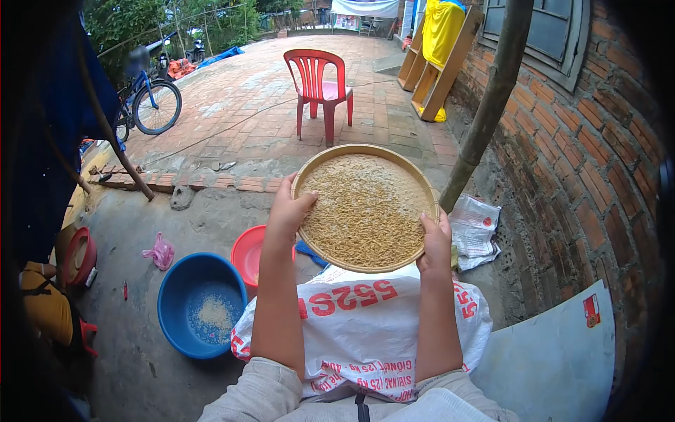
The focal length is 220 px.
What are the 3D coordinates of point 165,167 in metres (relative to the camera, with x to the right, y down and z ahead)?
(-1.338, -0.317, 1.206)

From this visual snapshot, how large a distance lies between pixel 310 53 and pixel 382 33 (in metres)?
7.340

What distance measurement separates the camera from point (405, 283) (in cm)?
41.3

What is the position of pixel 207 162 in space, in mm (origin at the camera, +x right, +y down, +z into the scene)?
(-929, -328, 1254)

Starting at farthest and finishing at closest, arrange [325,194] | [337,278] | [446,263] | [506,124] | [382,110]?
[382,110] → [506,124] → [337,278] → [325,194] → [446,263]

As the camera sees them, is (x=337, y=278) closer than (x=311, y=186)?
No

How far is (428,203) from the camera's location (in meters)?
0.409

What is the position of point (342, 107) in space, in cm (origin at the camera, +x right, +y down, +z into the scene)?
(-0.3, -85.9, 168.4)

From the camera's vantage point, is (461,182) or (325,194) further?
(461,182)

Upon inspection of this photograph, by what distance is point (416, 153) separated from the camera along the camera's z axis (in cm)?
131.1

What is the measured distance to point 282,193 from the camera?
35.3 centimetres

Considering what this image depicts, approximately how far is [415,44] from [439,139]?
50.53 inches

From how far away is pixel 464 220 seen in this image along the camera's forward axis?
0.931 metres

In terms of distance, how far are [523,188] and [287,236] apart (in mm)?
1061

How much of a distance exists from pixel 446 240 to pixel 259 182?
95.1 centimetres

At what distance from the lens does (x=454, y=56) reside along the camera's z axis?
3.557 ft

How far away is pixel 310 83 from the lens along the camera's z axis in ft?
3.322

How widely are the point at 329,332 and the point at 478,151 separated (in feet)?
1.924

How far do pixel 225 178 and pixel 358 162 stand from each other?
90.0cm

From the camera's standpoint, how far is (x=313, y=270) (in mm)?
860

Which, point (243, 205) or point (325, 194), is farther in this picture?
point (243, 205)

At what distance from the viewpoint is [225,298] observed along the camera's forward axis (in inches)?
29.07

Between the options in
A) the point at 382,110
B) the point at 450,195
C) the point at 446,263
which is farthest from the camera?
the point at 382,110
